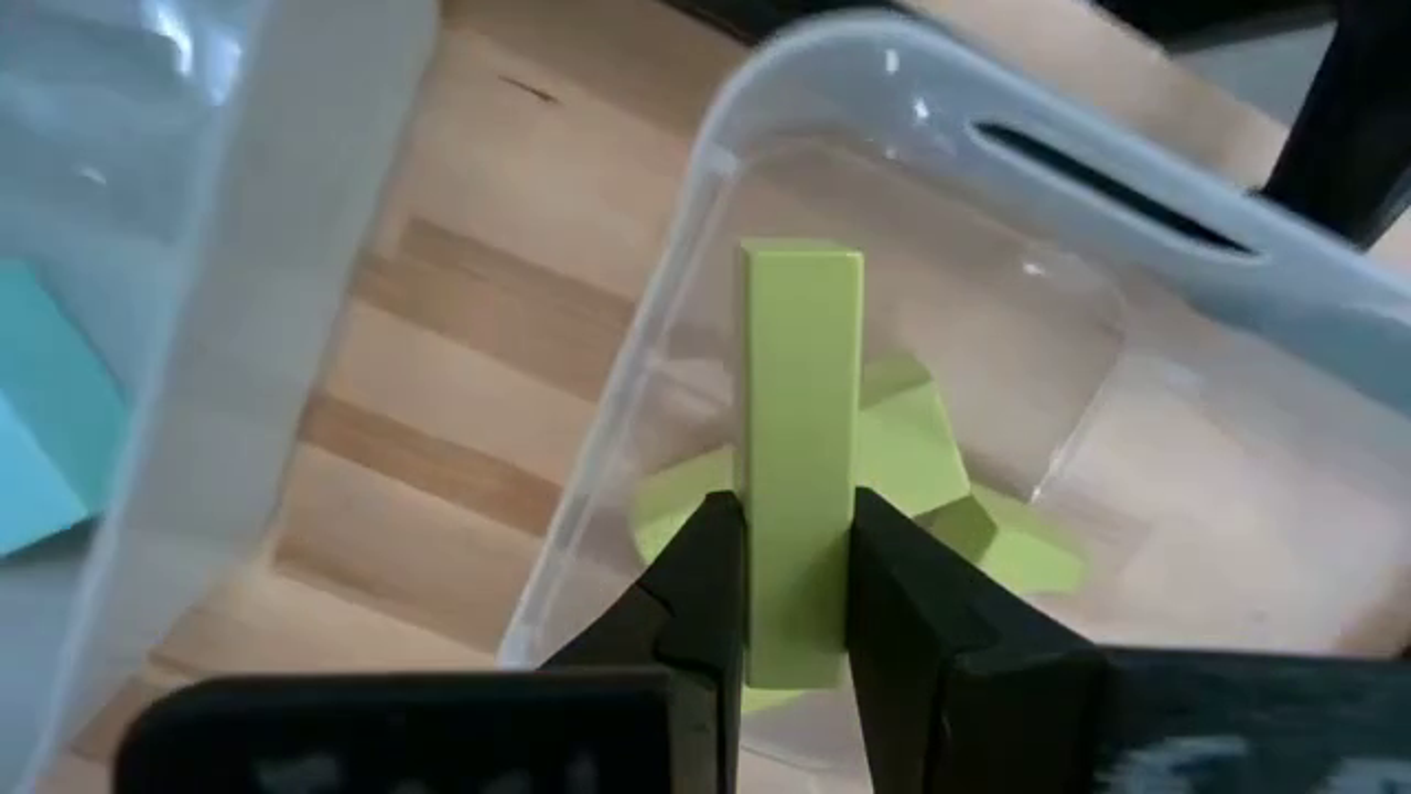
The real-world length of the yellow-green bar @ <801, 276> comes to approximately 2 in.
